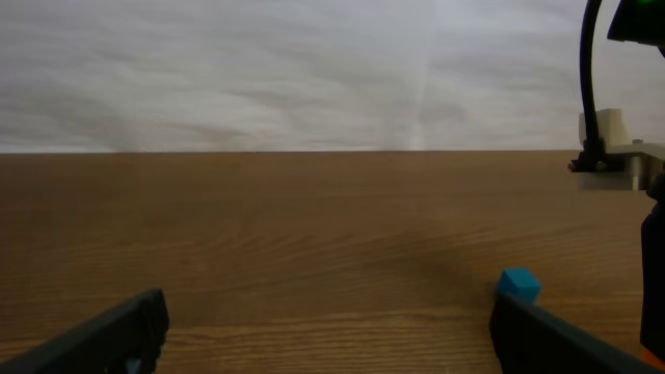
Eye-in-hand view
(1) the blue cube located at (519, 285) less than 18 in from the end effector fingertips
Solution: yes
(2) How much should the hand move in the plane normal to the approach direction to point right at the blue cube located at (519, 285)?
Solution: 6.9 in right, 6.1 in down
